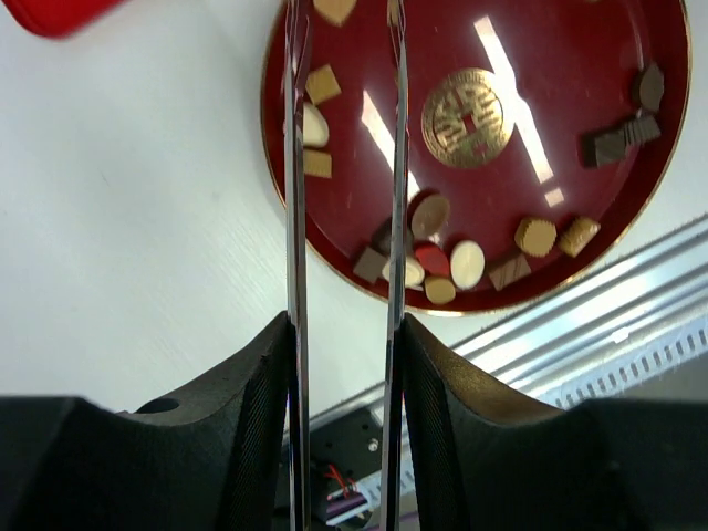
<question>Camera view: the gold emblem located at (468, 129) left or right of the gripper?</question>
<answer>Right, as far as I can tell.</answer>
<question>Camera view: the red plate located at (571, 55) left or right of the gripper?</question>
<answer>Right, as far as I can tell.</answer>
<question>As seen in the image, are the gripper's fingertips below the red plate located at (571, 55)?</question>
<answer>Yes.</answer>
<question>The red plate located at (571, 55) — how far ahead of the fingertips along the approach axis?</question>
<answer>Close to 23.4 cm.</answer>
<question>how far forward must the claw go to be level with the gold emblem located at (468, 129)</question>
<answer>About 20.6 cm, forward only.</answer>
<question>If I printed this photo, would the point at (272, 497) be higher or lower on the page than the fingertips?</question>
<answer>In the photo, the point at (272, 497) appears lower than the fingertips.</answer>
